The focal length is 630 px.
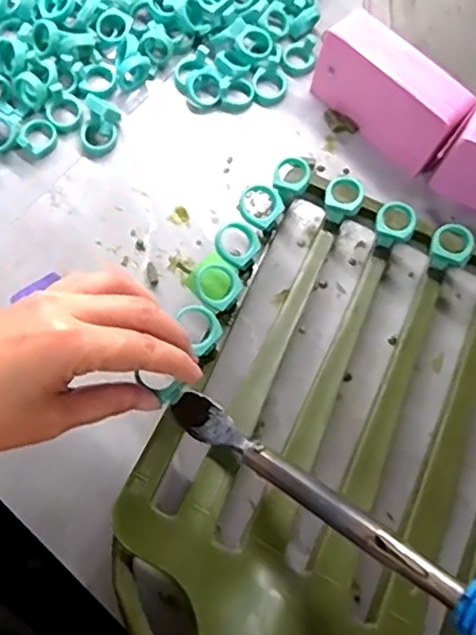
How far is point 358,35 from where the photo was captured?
0.43m

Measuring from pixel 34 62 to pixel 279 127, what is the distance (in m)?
0.20

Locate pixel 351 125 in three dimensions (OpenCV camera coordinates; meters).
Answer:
(0.086, -0.149, 0.490)

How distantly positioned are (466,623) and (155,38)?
42.8cm

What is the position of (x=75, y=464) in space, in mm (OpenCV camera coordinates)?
(-103, 93, 398)

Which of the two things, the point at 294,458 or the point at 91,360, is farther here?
the point at 294,458

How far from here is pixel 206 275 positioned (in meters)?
0.39

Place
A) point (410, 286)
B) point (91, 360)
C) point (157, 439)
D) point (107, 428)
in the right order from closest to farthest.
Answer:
point (91, 360) → point (157, 439) → point (107, 428) → point (410, 286)

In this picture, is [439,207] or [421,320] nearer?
[421,320]

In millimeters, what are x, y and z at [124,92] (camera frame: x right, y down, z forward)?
(-90, -179, 483)

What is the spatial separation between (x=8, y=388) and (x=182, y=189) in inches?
9.13

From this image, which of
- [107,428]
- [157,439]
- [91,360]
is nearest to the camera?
[91,360]

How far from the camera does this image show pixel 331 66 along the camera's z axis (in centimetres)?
46.3

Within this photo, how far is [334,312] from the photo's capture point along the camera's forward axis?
0.44m

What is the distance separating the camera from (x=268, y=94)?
1.605ft

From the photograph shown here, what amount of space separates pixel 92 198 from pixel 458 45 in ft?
0.97

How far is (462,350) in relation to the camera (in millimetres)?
435

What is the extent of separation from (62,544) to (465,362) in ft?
0.92

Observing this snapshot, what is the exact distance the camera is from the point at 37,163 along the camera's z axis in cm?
45.8

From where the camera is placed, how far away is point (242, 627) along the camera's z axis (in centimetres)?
32.4

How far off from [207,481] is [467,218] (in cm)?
27.1

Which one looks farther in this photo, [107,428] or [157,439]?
[107,428]

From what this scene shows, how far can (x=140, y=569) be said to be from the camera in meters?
0.39
